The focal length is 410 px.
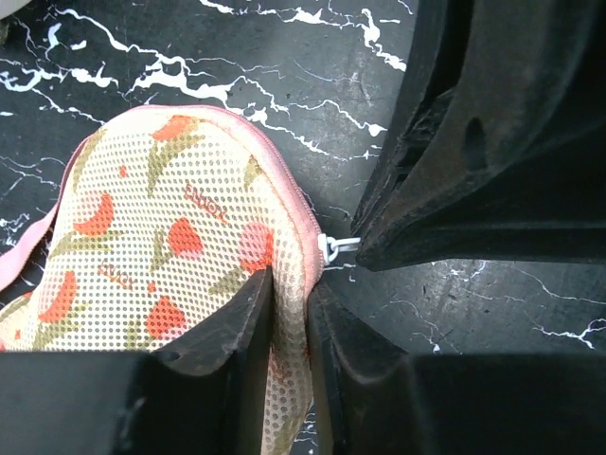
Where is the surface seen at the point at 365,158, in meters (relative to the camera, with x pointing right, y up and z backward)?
(0.036, 0.040, -0.238)

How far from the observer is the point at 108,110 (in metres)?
0.259

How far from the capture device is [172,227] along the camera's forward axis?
17.1 cm

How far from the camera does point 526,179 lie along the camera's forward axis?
0.290 feet

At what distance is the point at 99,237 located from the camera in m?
0.189

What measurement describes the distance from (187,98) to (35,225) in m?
0.131

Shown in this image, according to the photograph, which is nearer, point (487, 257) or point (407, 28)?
point (487, 257)

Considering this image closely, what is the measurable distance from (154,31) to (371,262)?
0.715ft

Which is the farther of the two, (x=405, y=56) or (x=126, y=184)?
(x=405, y=56)

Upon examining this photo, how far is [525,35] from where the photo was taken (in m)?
0.046

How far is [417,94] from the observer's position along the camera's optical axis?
0.089 metres

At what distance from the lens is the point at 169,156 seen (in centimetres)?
16.1

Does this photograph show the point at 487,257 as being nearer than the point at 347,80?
Yes

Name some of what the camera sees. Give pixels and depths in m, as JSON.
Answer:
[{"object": "laundry bag", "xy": [165, 238], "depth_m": 0.175}]

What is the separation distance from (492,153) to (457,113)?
11mm

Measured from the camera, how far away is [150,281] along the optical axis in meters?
0.182

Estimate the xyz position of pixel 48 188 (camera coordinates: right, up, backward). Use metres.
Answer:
(-0.168, 0.026, -0.265)

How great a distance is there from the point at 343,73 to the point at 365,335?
189 millimetres
